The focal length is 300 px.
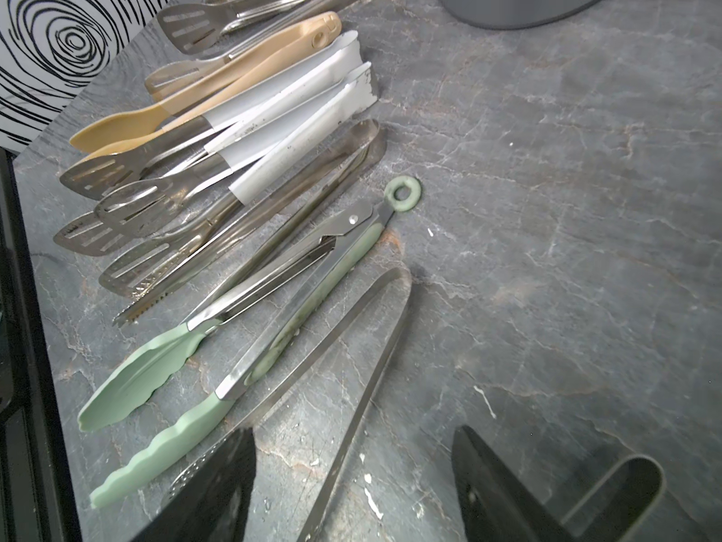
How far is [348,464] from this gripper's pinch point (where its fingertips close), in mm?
80

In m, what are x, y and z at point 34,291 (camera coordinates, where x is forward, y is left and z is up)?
(0.296, 0.332, -0.019)

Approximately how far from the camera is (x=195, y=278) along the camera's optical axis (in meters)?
0.23

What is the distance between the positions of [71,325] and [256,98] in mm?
247

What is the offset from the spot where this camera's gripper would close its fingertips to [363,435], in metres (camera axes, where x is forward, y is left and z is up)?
(0.068, -0.003, -0.032)

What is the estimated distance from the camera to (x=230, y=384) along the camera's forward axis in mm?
170

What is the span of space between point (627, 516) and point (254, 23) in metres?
0.45

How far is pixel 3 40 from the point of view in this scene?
0.38m

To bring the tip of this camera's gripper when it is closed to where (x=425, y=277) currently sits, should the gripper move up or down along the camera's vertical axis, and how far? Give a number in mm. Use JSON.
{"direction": "up", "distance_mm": 47}

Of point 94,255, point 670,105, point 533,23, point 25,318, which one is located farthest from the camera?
point 25,318

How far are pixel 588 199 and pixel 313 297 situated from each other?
0.527 ft

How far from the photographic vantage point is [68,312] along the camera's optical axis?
267 millimetres

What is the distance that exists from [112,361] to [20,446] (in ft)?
0.32

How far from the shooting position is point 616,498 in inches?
5.02

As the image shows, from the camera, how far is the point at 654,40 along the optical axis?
0.18 meters

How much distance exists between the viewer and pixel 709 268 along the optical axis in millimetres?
144

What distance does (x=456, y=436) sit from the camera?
0.09m

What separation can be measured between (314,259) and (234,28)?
29.3cm

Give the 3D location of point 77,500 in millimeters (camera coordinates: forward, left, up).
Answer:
(203, 196, -148)

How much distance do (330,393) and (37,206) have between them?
1.376 feet

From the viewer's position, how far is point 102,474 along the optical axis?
20.4 centimetres

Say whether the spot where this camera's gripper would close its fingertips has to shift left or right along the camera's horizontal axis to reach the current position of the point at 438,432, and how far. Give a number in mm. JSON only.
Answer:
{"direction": "right", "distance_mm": 41}

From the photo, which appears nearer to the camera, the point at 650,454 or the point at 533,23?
the point at 650,454

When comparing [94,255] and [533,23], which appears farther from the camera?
[94,255]

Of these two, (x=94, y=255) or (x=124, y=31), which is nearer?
(x=94, y=255)

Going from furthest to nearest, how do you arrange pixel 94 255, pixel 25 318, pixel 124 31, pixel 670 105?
pixel 124 31 → pixel 25 318 → pixel 94 255 → pixel 670 105

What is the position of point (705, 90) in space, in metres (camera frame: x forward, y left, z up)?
(0.167, -0.184, 0.089)
